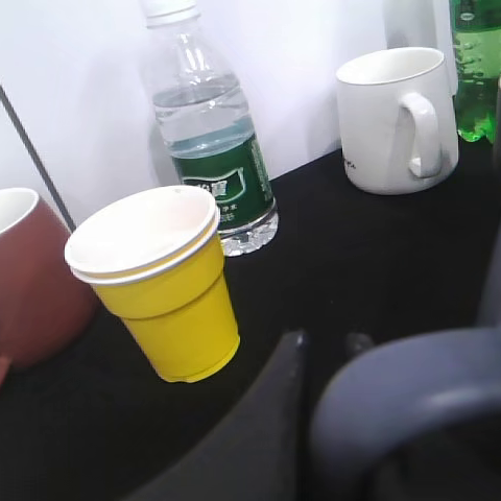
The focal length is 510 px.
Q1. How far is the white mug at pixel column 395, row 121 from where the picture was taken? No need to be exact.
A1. It's about 36 cm away.

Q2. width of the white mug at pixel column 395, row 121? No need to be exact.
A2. Around 9 cm across.

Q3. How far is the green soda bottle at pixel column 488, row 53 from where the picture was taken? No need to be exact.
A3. It's roughly 40 cm from the lens.

